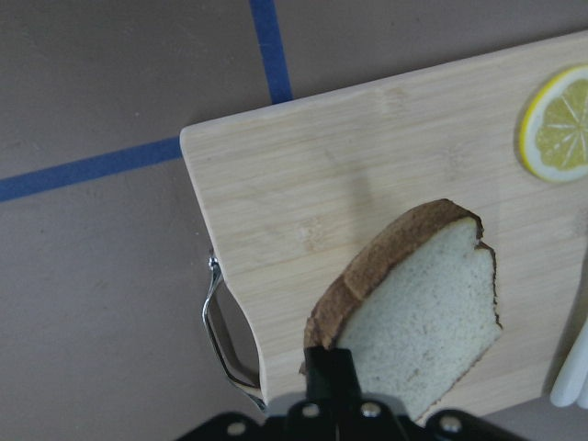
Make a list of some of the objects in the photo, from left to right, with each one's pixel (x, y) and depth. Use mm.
- blue tape strip: [124, 160], 192 mm
- blue tape strip: [264, 14], 177 mm
- wooden cutting board: [288, 194], 197 mm
- yellow lemon slice: [553, 135], 207 mm

